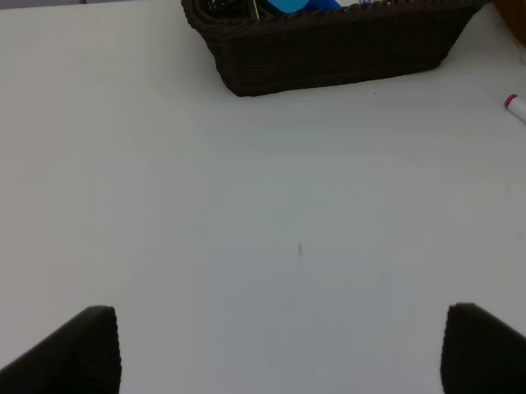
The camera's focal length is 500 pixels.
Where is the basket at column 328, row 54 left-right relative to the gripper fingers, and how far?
right 2.3 inches

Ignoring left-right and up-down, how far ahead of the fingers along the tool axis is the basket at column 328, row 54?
16.1 inches

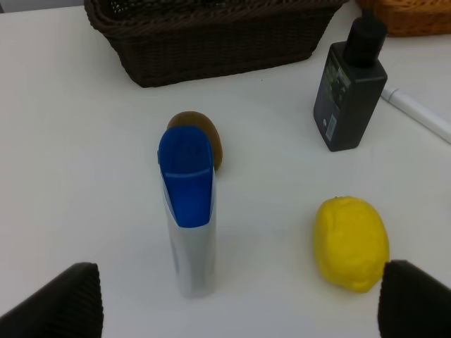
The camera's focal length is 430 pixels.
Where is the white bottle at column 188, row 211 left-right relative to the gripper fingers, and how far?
left 1.1 inches

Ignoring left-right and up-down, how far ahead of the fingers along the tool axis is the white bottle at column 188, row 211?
5.0 inches

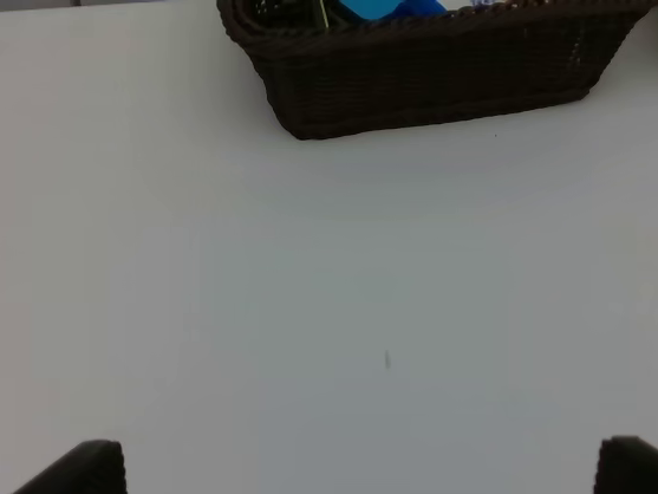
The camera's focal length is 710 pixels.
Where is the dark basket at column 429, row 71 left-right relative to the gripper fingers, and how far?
right 2.3 inches

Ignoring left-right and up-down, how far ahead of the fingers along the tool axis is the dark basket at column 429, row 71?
15.9 inches

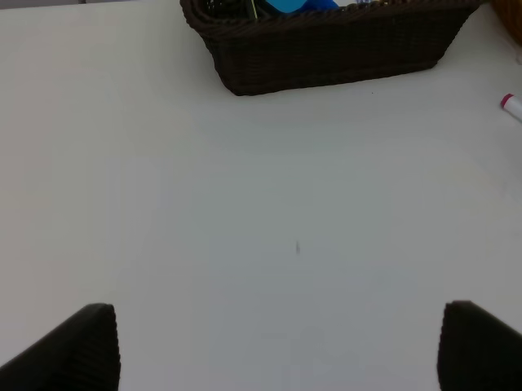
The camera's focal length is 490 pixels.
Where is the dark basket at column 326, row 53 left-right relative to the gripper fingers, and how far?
right 2.4 inches

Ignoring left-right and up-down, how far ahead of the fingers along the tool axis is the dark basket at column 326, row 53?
16.1 inches

